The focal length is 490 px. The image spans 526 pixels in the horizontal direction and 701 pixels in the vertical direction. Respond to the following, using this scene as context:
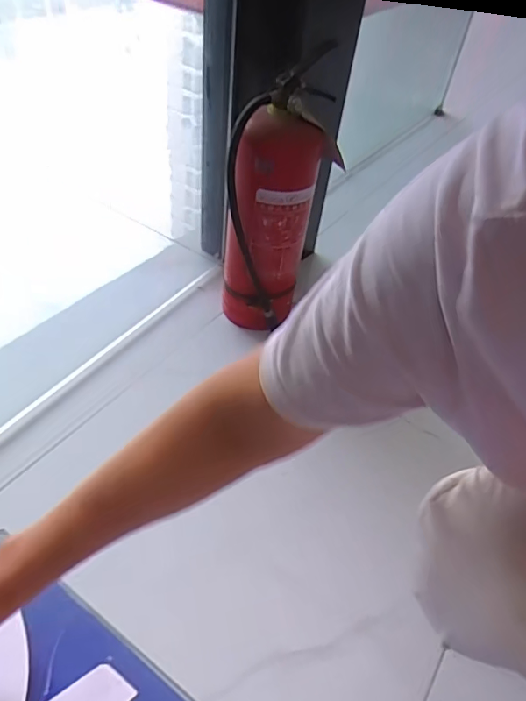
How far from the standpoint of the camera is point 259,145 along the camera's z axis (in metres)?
0.774

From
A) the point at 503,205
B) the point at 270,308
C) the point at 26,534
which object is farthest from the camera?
the point at 270,308

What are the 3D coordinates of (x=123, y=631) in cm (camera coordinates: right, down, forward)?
(-16.5, 33.1, 58.2)

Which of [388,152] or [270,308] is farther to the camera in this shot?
[388,152]

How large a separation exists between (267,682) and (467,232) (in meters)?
0.573

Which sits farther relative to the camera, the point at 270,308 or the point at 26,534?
the point at 270,308

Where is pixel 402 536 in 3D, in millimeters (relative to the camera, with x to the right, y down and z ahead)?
(183, 244, 648)

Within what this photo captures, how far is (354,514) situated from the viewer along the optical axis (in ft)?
2.141

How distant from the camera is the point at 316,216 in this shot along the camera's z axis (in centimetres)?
118.4

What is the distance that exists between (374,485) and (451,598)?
356mm

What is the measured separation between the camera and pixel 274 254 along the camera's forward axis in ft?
2.924

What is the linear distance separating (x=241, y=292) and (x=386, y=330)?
2.379 feet

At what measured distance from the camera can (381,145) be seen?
1.751 meters

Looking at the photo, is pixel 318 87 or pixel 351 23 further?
pixel 351 23

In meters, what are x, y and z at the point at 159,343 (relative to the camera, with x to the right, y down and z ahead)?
(-0.203, -0.013, 0.975)

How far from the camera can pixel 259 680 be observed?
57.7 cm

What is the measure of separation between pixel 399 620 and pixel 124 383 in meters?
0.571

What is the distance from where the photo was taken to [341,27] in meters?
0.792

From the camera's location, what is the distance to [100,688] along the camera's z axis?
470 millimetres

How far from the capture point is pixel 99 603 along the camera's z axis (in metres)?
0.586

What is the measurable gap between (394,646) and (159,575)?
303 mm

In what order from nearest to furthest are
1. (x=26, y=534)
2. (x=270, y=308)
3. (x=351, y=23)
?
1. (x=26, y=534)
2. (x=351, y=23)
3. (x=270, y=308)

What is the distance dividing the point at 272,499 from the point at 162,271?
0.655 meters
